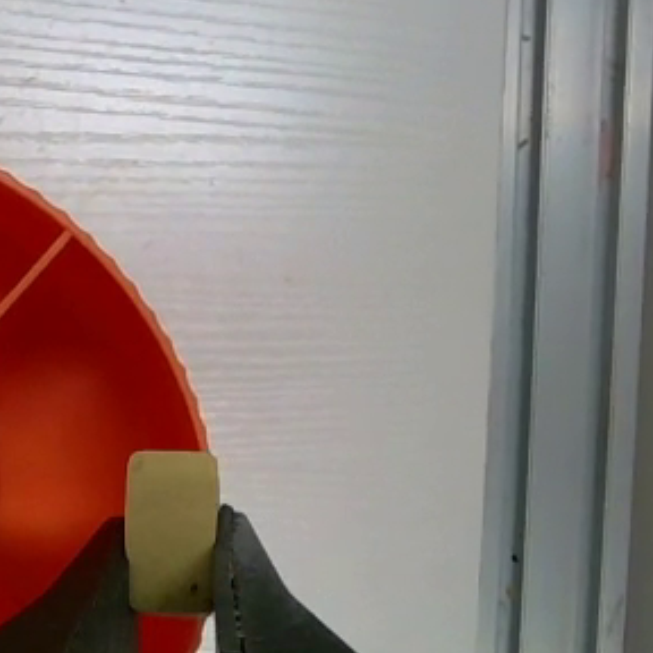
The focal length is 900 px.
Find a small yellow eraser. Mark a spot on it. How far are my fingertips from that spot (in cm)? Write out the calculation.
Where the fingertips would meet: pixel (179, 535), depth ≈ 14.9 cm
Small yellow eraser: pixel (173, 490), depth ≈ 12.9 cm
Ahead = object depth - fingertip depth = 12.9 - 14.9 = -2.0 cm
Right of the fingertips ≈ 0.0 cm
Down from the fingertips ≈ -0.9 cm
Total distance = √(ahead² + right² + down²) = √((-2.0)² + 0.0² + (-0.9)²) = 2.2 cm
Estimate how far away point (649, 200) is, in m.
0.31
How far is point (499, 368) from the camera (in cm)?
29.3
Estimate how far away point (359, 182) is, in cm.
26.4
